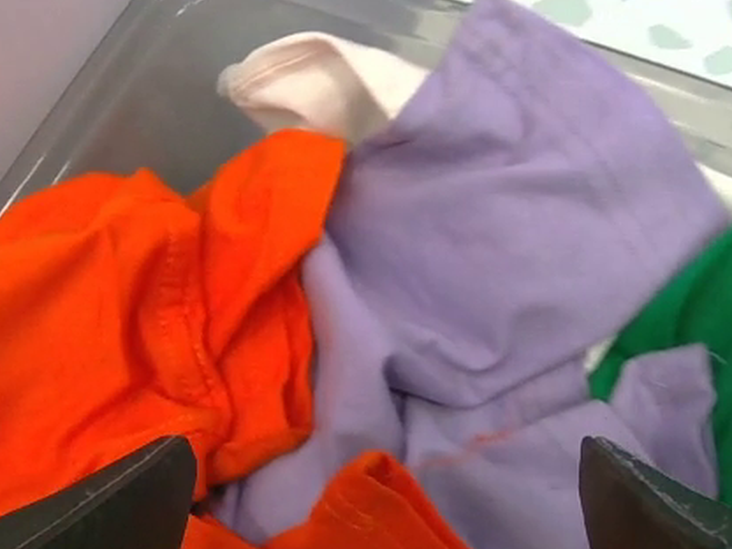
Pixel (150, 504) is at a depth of 12.3 cm.
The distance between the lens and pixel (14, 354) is 21.9 cm.
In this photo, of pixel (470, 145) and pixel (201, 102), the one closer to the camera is pixel (470, 145).
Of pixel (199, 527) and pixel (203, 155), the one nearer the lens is pixel (199, 527).
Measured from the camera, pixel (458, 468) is 19.9 cm away.
